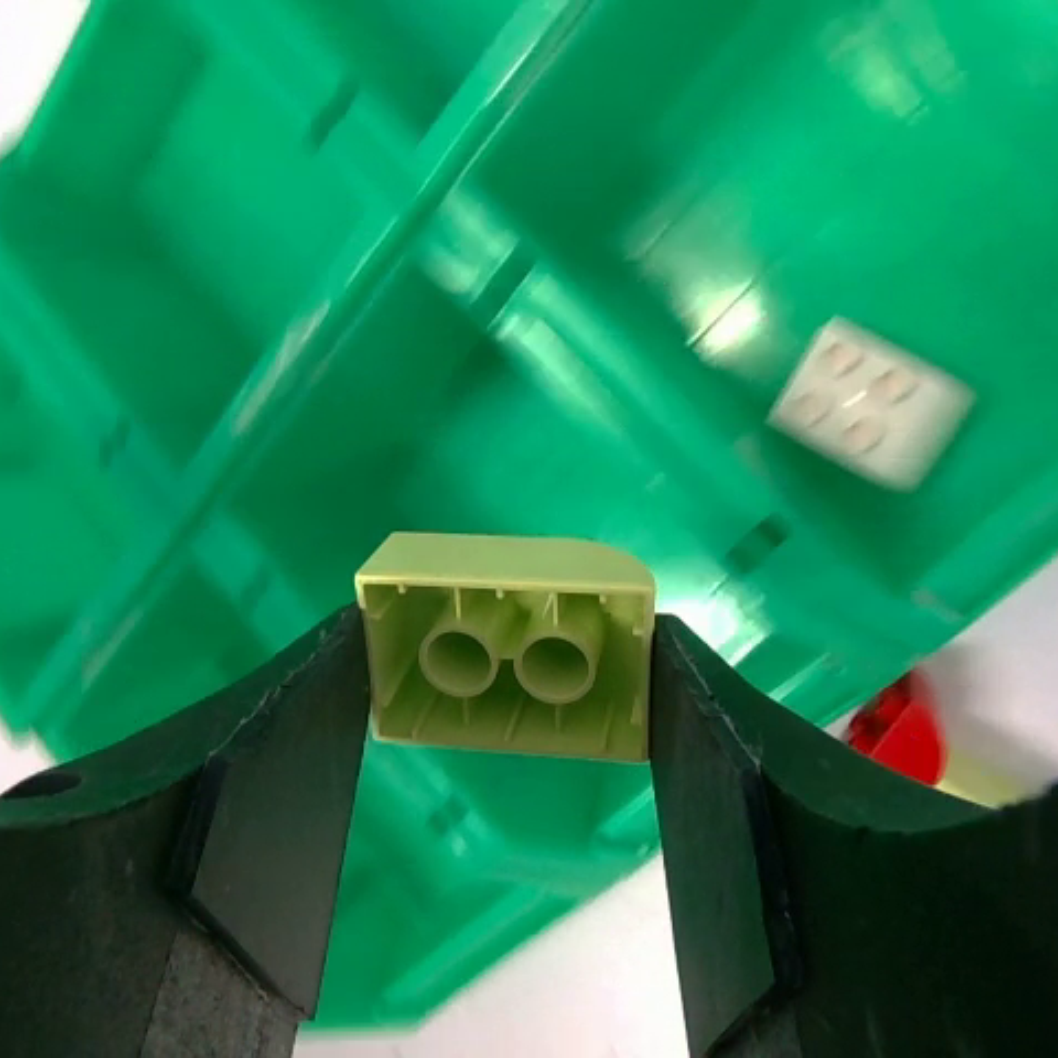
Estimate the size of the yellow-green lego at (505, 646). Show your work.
Actual span ≈ 4.5 cm
Edge pixels: (368, 639), (650, 654)
Span in pixels = √((650 − 368)² + (654 − 639)²) = 282 px
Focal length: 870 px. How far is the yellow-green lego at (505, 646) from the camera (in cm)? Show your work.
Depth = focal length × actual span ÷ span in pixels = 870 × 4.5 ÷ 282 = 13.9 cm
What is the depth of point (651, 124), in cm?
26.1
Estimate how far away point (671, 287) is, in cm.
27.6
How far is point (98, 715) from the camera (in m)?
0.319
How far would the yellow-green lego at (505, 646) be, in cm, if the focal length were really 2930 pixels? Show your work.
Depth = focal length × actual span ÷ span in pixels = 2930 × 4.5 ÷ 282 = 46.8 cm
